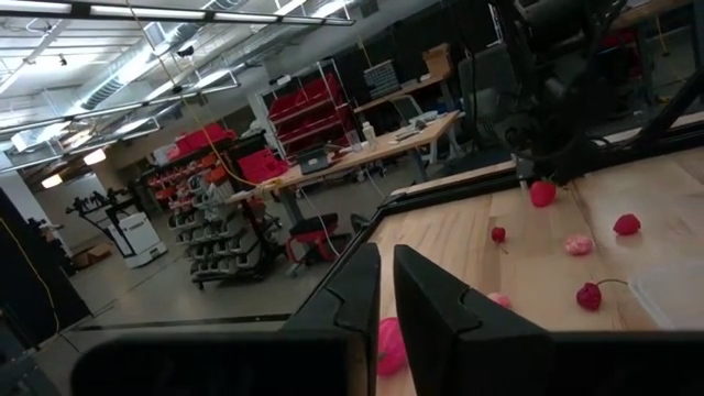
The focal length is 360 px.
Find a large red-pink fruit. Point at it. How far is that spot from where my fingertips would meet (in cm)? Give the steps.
Where the fingertips would meet: at (387, 263), depth ≈ 11.0 cm
Large red-pink fruit: at (392, 361), depth ≈ 37.3 cm
Ahead = object depth - fingertip depth = 37.3 - 11.0 = 26.3 cm
Right of the fingertips ≈ 3.0 cm
Down from the fingertips ≈ 14.9 cm
Distance = √(ahead² + right² + down²) = √(26.3² + 3.0² + 14.9²) = 30.4 cm
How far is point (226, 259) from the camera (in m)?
3.316
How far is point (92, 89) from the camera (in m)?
4.947
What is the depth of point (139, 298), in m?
4.125
